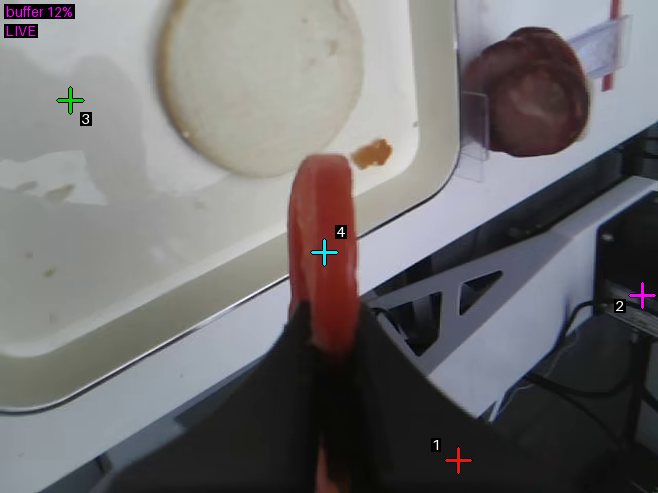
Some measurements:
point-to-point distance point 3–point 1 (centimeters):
19.2
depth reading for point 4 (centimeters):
9.5
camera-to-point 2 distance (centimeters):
40.8
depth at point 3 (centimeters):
19.3
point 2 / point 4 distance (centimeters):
40.5
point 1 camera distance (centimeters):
5.7
